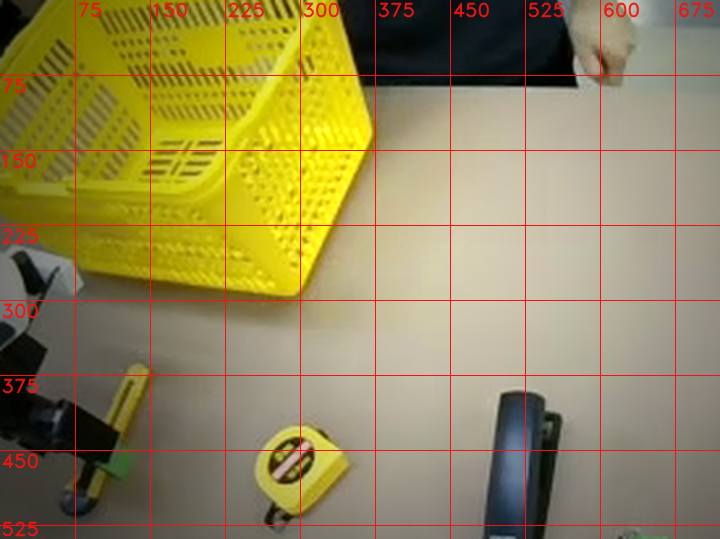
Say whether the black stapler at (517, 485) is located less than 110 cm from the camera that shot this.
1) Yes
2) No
1
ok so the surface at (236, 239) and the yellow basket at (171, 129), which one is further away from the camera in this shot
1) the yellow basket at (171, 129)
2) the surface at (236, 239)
1
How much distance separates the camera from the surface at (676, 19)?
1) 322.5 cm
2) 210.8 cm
2
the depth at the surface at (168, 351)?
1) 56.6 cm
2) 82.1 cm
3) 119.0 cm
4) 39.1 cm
2
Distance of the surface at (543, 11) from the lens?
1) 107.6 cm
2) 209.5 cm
1
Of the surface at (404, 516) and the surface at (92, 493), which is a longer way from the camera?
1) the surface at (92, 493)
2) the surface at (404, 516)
1
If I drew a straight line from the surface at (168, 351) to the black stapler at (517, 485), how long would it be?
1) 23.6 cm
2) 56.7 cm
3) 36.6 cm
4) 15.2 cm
3
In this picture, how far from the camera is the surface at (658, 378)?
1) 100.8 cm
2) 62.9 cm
2
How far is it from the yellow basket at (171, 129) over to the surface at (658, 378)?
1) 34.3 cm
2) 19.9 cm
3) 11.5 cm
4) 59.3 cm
4
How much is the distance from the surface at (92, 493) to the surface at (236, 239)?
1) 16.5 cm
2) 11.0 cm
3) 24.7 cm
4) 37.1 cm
3
